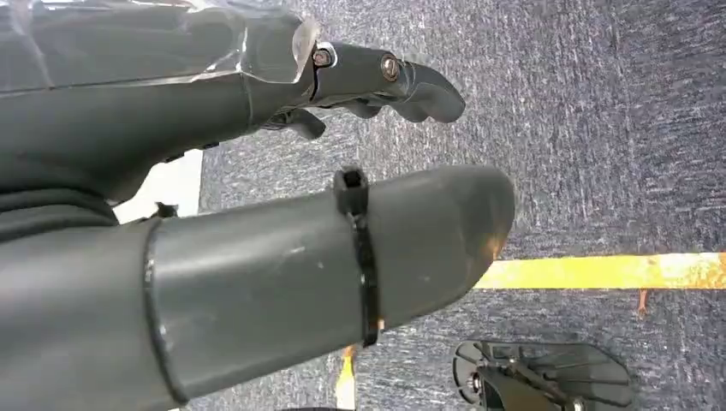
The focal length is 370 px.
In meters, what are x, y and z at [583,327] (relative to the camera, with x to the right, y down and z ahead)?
(0.304, 0.171, 0.516)

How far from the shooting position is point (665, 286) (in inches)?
18.55

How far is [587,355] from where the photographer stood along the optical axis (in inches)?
19.81

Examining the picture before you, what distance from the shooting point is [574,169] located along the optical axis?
0.551 metres

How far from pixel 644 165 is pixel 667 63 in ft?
0.478

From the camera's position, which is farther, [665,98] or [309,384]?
[309,384]

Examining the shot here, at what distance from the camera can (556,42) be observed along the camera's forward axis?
59.1cm

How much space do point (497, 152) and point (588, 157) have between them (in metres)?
0.136

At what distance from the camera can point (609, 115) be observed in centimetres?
53.4

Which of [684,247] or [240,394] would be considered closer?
[684,247]

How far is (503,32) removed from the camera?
643 mm

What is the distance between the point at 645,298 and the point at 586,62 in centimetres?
35.6

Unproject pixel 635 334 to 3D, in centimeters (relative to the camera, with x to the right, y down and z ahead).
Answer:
(35.4, 16.9, 48.2)

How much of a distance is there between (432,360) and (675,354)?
341 mm

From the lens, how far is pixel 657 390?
0.463 m

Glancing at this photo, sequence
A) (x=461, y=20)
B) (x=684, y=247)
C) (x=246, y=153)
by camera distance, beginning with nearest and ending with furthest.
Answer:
(x=684, y=247) → (x=461, y=20) → (x=246, y=153)

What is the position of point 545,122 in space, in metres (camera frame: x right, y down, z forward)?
(0.282, -0.137, 0.583)

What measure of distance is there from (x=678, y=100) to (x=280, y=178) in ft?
2.569

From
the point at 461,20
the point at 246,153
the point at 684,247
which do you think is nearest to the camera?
the point at 684,247

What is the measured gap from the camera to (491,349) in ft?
1.880

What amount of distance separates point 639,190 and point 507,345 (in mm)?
292

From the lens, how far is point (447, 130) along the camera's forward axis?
68.1 cm

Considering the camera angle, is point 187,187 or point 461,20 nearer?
point 461,20
